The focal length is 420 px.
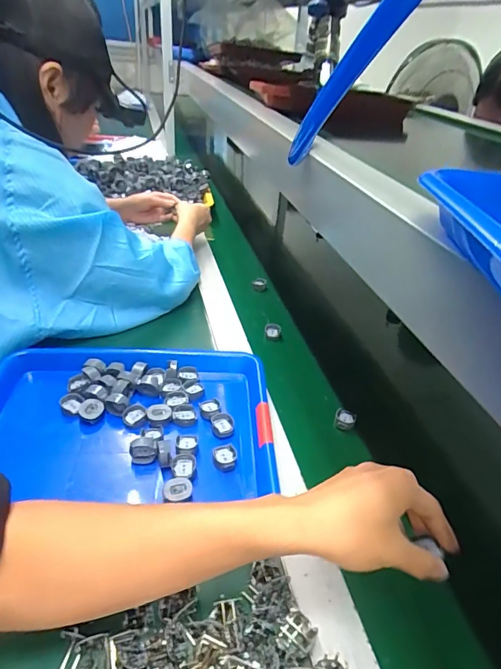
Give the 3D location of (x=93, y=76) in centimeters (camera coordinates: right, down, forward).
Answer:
(-23.6, -38.8, 63.7)

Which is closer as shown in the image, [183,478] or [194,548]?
[194,548]

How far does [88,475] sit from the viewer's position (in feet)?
1.55

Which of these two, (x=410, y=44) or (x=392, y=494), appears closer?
(x=392, y=494)

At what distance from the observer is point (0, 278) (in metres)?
0.56

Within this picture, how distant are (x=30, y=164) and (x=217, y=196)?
0.77 metres

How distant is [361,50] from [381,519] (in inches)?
11.16

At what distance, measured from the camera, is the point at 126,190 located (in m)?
1.10

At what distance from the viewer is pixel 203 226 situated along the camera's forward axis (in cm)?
88.4

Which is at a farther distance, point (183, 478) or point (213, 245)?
point (213, 245)

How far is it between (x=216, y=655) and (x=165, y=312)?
1.581 feet

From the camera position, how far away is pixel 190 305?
2.348 ft

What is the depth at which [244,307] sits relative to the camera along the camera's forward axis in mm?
779

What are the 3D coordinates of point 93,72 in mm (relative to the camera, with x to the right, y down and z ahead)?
(-234, -391, 633)

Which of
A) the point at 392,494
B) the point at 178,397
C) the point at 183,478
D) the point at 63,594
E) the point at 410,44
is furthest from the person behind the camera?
the point at 410,44

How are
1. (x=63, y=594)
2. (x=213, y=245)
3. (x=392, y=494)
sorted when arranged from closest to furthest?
(x=63, y=594) → (x=392, y=494) → (x=213, y=245)

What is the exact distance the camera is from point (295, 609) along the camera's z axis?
0.34 meters

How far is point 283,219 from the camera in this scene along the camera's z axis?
65.93 inches

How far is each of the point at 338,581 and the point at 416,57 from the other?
156.9 cm

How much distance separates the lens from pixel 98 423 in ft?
1.61

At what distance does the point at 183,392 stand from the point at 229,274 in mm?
448

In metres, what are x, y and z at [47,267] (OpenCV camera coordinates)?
(-0.275, -0.091, 0.573)
